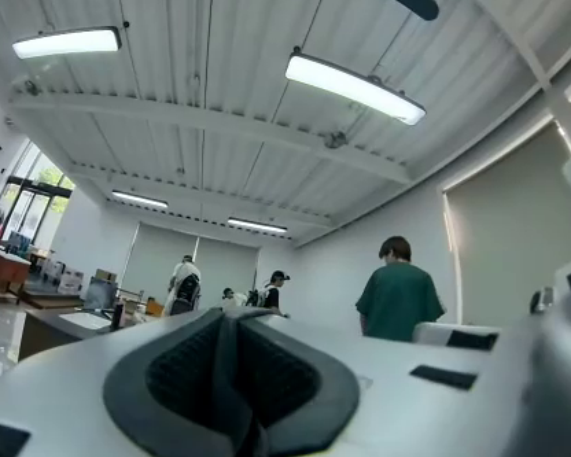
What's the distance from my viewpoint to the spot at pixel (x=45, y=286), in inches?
102.5
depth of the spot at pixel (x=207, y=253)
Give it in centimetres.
490.0
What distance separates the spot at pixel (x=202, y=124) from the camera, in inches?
70.1
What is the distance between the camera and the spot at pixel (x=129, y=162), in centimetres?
270.9
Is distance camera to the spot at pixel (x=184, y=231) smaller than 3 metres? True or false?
False.
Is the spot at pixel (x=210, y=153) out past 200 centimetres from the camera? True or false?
True.
